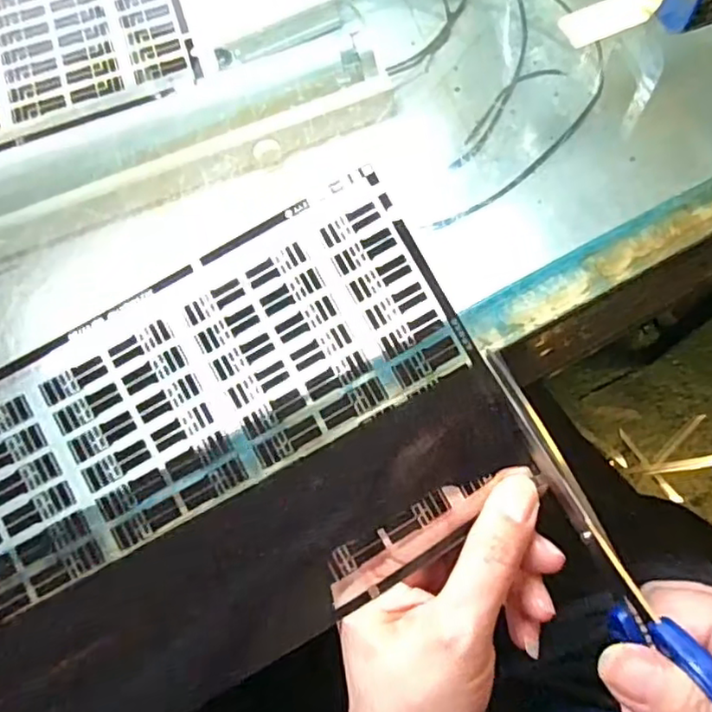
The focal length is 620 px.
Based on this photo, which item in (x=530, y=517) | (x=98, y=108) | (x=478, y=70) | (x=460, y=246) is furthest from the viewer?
(x=478, y=70)

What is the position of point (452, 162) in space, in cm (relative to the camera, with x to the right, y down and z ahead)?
(7.5, -14.9, 45.7)

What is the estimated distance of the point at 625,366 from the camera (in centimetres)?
98.8

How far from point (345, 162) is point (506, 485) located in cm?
30.5

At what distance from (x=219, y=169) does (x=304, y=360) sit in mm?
284

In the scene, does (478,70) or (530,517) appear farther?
(478,70)

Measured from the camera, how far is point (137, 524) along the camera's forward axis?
24.9 cm

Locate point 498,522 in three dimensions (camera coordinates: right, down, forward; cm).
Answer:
(5.3, 6.0, 22.9)

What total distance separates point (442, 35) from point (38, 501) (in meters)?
0.439

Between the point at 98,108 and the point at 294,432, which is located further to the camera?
the point at 98,108

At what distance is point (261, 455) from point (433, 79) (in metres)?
0.365

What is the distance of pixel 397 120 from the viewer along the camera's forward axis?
471 mm

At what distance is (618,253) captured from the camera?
0.836 feet

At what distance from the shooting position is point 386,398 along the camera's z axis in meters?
0.234

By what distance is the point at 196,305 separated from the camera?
244 mm

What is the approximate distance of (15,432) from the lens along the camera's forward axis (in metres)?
0.253

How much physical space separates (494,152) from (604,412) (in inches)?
25.68

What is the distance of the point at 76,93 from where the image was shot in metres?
0.306

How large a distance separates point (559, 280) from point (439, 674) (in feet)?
0.503

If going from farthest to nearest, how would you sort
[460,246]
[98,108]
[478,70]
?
1. [478,70]
2. [460,246]
3. [98,108]

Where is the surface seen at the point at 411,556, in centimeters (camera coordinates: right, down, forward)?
(2.2, 7.3, 23.9)

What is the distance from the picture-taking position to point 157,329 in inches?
9.77
